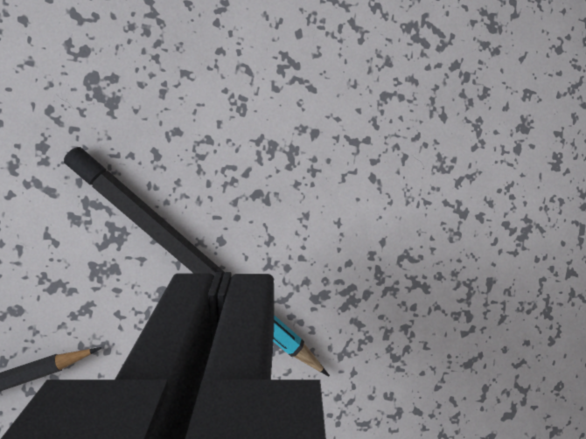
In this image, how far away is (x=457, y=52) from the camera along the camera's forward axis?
0.687 ft

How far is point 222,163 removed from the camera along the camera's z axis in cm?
19.3

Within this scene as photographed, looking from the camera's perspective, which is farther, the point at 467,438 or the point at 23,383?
the point at 467,438

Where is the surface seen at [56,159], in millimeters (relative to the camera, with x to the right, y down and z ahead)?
(-99, -25, 182)

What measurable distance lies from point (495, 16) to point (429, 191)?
0.09 m

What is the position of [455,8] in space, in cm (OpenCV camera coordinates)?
(7.9, -10.3, 20.8)

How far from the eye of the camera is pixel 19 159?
0.18m

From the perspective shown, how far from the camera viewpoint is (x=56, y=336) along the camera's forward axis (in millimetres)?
184

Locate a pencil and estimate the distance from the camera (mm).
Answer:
[170,240], 182 mm

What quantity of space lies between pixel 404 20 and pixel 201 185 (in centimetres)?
12.4

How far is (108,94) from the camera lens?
0.18 m

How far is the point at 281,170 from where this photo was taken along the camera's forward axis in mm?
197

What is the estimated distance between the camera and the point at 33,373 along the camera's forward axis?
0.580 feet

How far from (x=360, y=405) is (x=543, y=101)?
7.05 inches

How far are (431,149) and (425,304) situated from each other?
3.01 inches

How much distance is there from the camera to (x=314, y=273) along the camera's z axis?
202 mm

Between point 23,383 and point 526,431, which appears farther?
point 526,431
